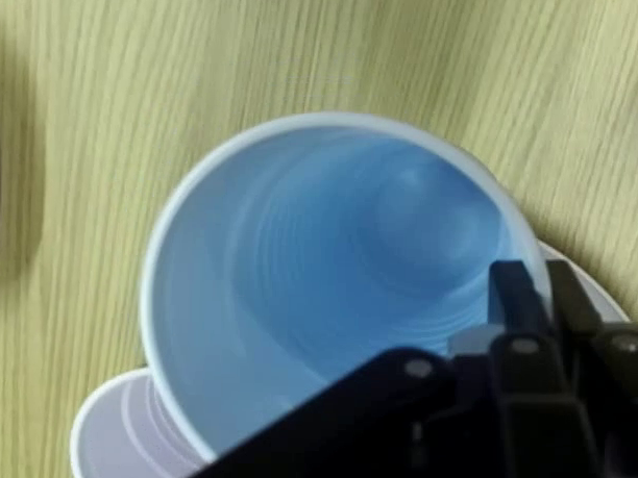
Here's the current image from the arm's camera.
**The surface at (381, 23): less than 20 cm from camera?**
No

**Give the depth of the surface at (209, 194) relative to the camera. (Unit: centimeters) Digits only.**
18.4

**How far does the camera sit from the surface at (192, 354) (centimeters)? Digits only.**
18.8

